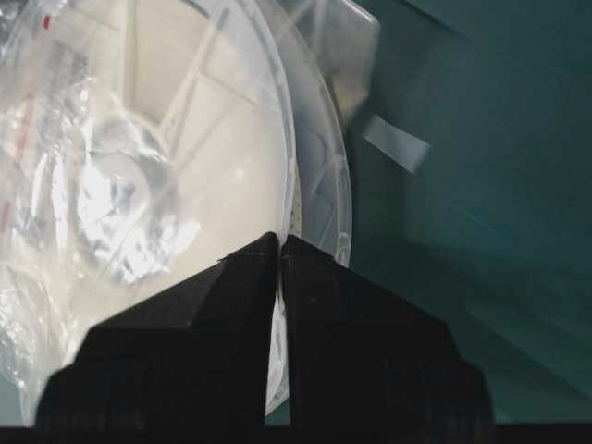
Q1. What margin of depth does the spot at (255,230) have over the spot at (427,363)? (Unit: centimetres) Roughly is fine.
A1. 10 cm

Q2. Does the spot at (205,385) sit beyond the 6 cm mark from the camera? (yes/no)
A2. yes

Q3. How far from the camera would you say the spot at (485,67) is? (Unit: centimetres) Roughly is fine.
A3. 15 cm

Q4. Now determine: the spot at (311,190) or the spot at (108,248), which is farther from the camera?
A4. the spot at (108,248)

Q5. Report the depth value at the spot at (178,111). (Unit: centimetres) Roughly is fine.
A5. 19 cm

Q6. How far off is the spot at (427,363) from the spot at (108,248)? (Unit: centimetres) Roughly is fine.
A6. 17 cm

